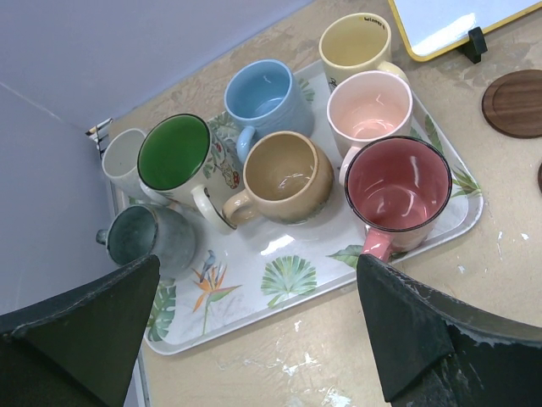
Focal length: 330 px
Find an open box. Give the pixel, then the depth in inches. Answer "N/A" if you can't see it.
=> N/A
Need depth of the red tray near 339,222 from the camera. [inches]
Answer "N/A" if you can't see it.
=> N/A
dist the spot at 409,230 to the leaf-print tray near 255,292? [inches]
Answer "N/A" if you can't see it.
=> 8.6 inches
